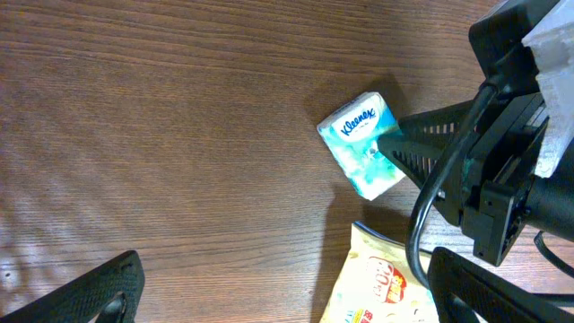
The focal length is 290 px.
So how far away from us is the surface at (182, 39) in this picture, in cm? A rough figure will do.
21 centimetres
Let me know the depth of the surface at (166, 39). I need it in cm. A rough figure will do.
21 centimetres
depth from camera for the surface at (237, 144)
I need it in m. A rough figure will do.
0.24 metres
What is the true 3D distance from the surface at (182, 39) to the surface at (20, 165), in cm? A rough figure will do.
15 centimetres
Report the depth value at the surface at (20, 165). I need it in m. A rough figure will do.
0.21 metres
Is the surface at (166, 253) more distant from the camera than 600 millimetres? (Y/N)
N
